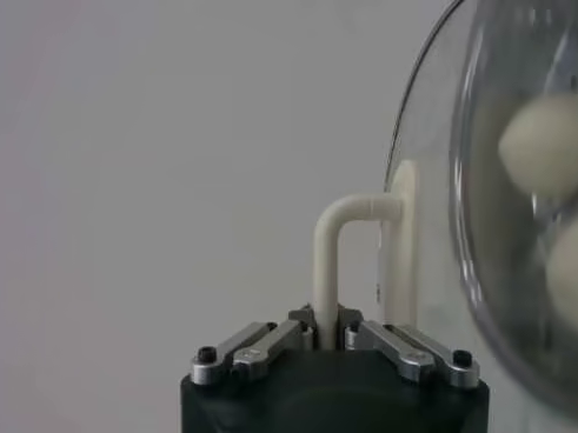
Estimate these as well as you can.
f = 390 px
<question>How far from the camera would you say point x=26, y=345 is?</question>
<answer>588 millimetres</answer>
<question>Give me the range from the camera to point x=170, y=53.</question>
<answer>542 millimetres</answer>
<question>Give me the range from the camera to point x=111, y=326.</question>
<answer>583 millimetres</answer>
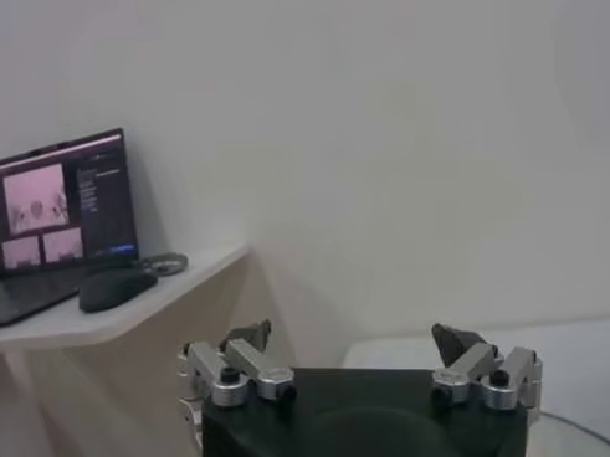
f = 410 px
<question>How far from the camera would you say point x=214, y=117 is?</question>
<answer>757 millimetres</answer>
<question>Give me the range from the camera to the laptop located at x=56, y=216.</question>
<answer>850 millimetres</answer>
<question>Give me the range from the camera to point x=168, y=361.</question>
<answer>907 millimetres</answer>
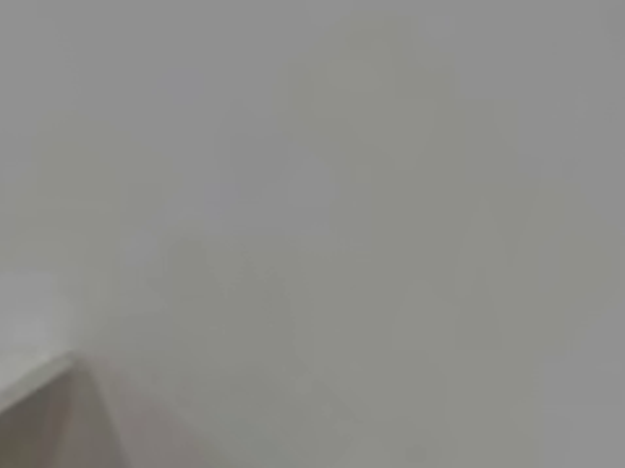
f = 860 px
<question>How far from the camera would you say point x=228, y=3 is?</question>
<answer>697 millimetres</answer>
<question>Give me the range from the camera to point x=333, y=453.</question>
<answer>712 millimetres</answer>
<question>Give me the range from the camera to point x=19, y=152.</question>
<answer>743 millimetres</answer>
